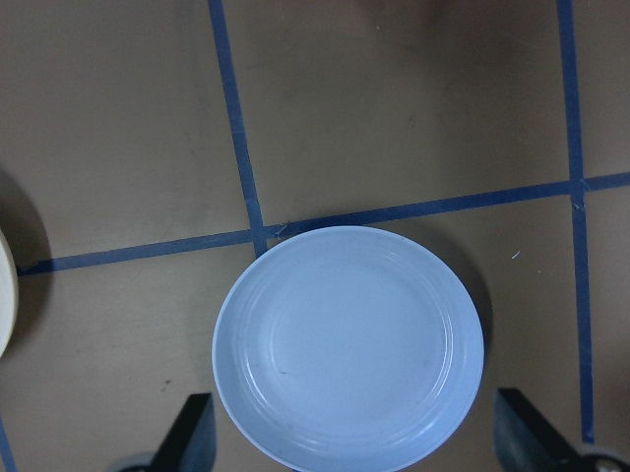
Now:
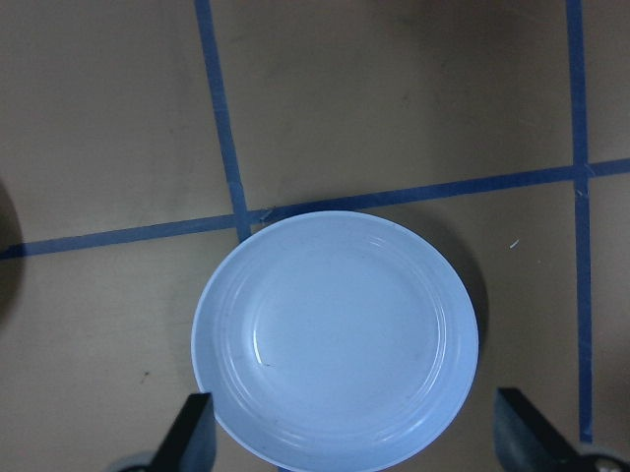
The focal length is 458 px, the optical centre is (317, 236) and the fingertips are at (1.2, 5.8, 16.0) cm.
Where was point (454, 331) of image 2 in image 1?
[461, 338]
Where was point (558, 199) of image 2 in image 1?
[557, 212]
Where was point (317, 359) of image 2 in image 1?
[330, 367]
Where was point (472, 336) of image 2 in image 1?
[478, 343]
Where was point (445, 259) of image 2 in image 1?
[451, 270]
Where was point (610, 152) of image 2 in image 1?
[604, 168]
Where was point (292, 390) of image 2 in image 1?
[307, 397]
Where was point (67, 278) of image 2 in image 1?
[92, 292]
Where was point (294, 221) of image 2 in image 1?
[308, 236]
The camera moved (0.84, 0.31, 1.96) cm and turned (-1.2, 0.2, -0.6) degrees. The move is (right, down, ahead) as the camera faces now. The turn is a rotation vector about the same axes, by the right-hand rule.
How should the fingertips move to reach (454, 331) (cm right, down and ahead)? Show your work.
In image 1: (461, 338)
Lens distortion: small
Corrected for the turn = (461, 338) rotated by (1.2, -0.2, 0.6) degrees = (458, 329)
Disparity in x = 458 − 454 = 4 px, too small to triangulate
Depth ≈ 32.8 cm
Right of the camera = (x − centre x) × depth ÷ focal length = (454 − 317) × 32.8 ÷ 458 = 9.8 cm
Down from the camera = (y − centre y) × depth ÷ focal length = (331 − 236) × 32.8 ÷ 458 = 6.8 cm
Offset = (right, down, depth) − fingertips = (9.8, 6.8, 32.8) − (1.2, 5.8, 16.0) = (8.6, 1.0, 16.8) cm
Between the fingers? no
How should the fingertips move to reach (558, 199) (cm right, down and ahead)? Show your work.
In image 1: (557, 212)
Lens distortion: small
Corrected for the turn = (557, 212) rotated by (1.2, -0.2, 0.6) degrees = (556, 205)
Disparity in y = 205 − 199 = 6 px, too small to triangulate
Depth ≈ 31.9 cm
Right of the camera = (x − centre x) × depth ÷ focal length = (558 − 317) × 31.9 ÷ 458 = 16.8 cm
Down from the camera = (y − centre y) × depth ÷ focal length = (199 − 236) × 31.9 ÷ 458 = -2.6 cm
Offset = (right, down, depth) − fingertips = (16.8, -2.6, 31.9) − (1.2, 5.8, 16.0) = (15.6, -8.4, 15.9) cm
Between the fingers? no
